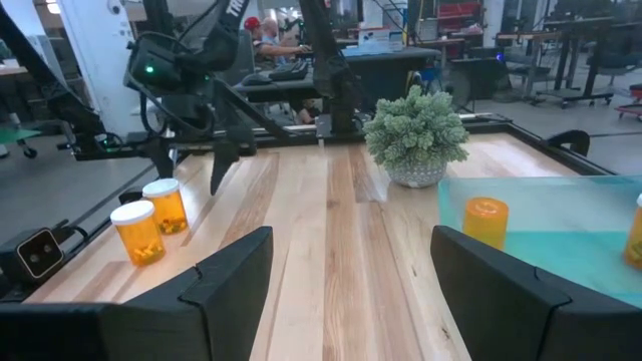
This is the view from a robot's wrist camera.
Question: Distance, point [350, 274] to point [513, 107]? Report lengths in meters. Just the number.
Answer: 4.087

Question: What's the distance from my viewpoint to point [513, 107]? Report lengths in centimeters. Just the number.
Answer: 369.0

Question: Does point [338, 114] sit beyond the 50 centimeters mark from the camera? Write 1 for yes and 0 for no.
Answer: 1

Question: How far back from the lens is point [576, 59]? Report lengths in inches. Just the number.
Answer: 134.1

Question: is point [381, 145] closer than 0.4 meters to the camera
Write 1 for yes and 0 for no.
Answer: 0

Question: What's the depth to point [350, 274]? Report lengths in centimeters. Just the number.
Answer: 34.7

